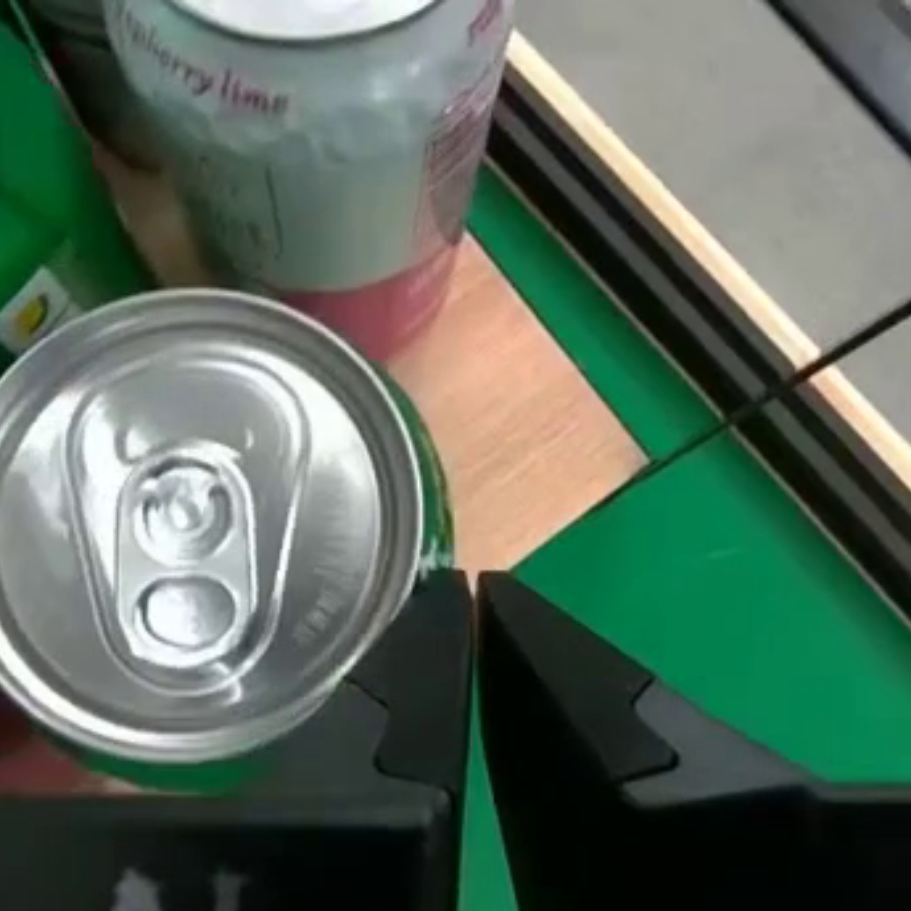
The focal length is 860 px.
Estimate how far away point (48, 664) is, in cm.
9.8
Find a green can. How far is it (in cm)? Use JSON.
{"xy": [191, 539], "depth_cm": 10.2}
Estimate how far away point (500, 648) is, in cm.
8.8
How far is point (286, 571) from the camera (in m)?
0.10
